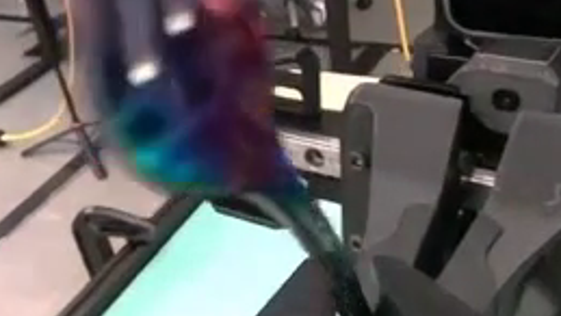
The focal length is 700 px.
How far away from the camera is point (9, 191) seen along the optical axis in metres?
2.277

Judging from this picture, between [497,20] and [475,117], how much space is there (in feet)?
0.083

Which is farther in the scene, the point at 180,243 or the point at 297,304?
the point at 180,243

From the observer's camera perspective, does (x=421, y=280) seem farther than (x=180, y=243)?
No

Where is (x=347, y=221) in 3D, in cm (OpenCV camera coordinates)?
(1.6, 1.6, 17.0)

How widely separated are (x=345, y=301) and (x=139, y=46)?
5.1cm

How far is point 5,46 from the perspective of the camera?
3310 millimetres

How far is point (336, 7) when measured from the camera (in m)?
2.387

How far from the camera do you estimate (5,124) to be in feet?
8.745

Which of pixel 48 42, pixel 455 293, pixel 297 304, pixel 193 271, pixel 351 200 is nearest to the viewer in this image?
pixel 297 304

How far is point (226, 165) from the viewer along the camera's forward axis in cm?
6.6

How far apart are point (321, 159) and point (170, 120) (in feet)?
0.448

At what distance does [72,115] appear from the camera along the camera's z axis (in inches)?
102.79

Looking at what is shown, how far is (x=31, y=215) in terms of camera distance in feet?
7.056

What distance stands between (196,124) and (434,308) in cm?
4.0

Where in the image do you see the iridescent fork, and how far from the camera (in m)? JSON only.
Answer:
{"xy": [200, 91], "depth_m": 0.063}

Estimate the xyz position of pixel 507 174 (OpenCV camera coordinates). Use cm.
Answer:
(4.7, 0.3, 14.4)

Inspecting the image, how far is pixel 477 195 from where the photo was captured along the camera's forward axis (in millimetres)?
168
